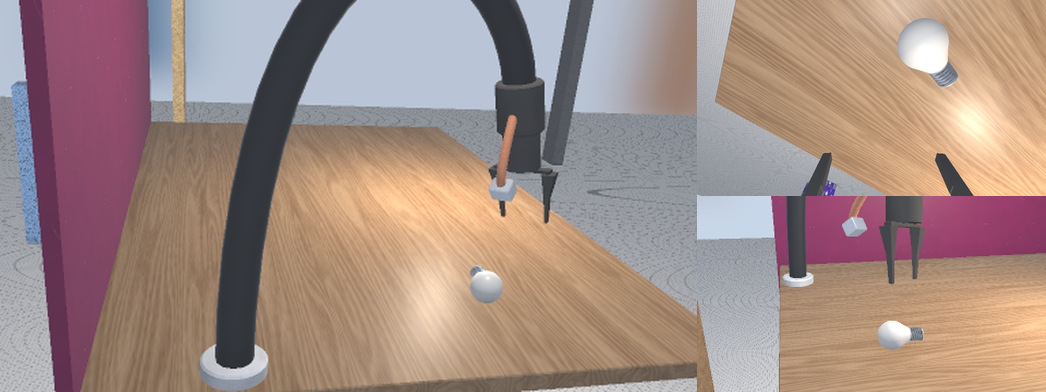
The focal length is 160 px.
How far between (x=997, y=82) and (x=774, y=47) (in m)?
0.32

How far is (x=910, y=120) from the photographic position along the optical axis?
0.938ft

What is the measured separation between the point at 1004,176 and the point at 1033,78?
0.799 ft

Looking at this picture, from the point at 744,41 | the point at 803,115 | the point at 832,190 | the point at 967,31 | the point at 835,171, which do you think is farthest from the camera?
the point at 832,190

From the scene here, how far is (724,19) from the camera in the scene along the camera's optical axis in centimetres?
88.3

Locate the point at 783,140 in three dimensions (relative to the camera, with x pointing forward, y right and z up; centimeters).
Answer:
(150.3, -83.2, -40.2)

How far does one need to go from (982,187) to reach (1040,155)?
144 mm

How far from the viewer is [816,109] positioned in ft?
0.99

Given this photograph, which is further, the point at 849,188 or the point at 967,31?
the point at 849,188

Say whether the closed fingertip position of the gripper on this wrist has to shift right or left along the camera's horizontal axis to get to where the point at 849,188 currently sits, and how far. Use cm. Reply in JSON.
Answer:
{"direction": "left", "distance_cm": 27.1}

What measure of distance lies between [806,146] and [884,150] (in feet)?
0.61

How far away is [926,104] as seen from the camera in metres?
0.26

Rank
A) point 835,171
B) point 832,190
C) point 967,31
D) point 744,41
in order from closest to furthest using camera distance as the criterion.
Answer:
point 967,31, point 744,41, point 835,171, point 832,190

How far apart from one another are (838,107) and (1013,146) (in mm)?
322

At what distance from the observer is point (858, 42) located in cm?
21.6

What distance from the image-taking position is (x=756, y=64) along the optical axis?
260 millimetres

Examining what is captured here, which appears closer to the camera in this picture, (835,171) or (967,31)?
(967,31)

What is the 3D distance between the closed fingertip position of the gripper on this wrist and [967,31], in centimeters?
17.9

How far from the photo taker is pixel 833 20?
204mm

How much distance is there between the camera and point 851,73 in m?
0.25

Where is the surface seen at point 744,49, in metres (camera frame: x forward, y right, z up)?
(0.247, -0.195, 0.075)

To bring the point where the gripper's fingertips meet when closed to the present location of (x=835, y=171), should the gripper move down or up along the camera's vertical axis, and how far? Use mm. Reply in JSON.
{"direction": "down", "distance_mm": 742}

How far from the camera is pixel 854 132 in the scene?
1.071 feet

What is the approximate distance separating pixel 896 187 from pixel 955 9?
43.1 cm

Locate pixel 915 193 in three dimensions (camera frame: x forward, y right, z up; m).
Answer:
(0.440, 0.121, -0.261)

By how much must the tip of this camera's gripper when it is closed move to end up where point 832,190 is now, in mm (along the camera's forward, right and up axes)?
(1708, -456, -1009)

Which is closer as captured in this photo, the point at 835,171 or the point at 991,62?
the point at 991,62
